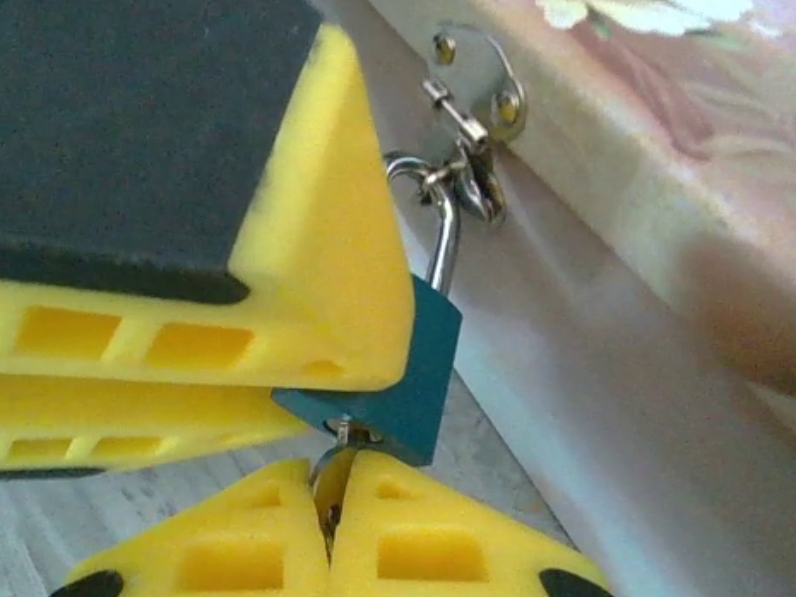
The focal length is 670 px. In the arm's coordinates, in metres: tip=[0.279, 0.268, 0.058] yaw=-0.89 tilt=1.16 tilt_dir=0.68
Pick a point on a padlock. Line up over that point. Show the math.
Padlock: pixel (416, 361)
Spot straight below the gripper: (329, 498)
Gap right in the image ≈ 0.012 m
Gap up in the image ≈ 0.011 m
Image right, in the arm's axes = (cos(yaw), sin(yaw)) = (cos(-0.89), sin(-0.89)) = (0.629, -0.777)
Image up, in the arm's axes = (-sin(yaw), cos(yaw)) = (0.777, 0.629)
Move = gap right * image right + gap up * image up = 0.012 * (0.629, -0.777) + 0.011 * (0.777, 0.629) = (0.016, -0.002) m
New position = tip + move = (0.279, 0.268) + (0.016, -0.002) = (0.295, 0.266) m
Distance to move = sqrt(0.016^2 + (-0.002)^2) = 0.016 m
Lined up before moving (within 0.02 m)? 0.016 < 0.02, so yes
